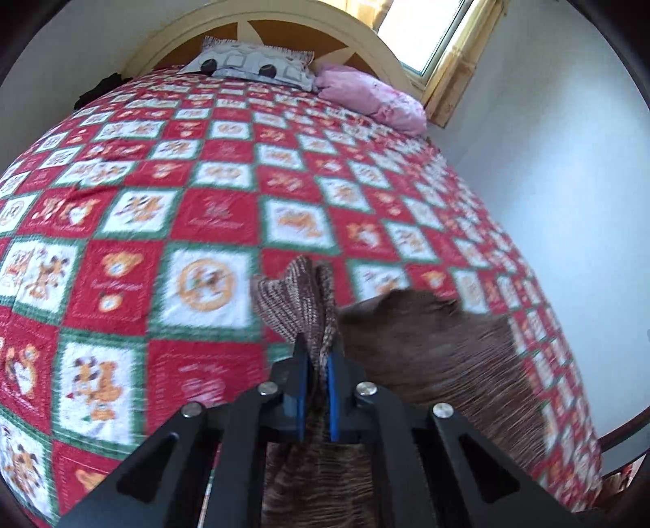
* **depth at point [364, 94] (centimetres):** 88
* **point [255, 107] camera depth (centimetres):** 54
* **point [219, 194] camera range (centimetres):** 27
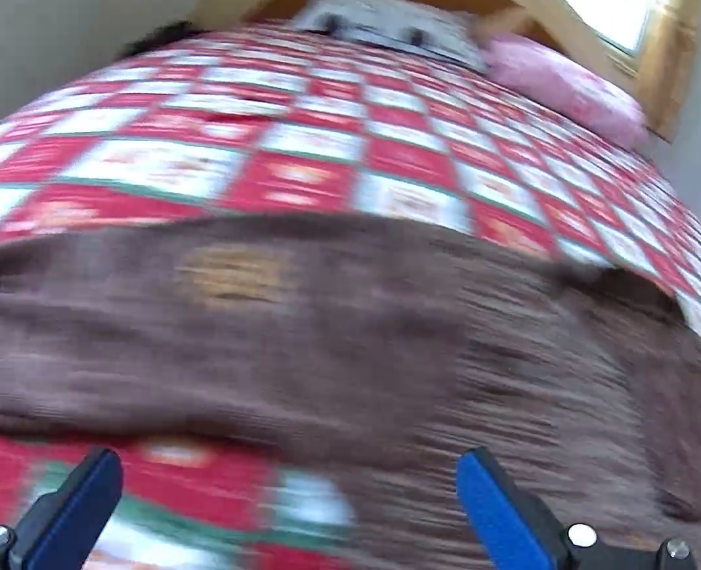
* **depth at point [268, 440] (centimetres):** 15
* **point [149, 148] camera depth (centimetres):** 32
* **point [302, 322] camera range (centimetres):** 20
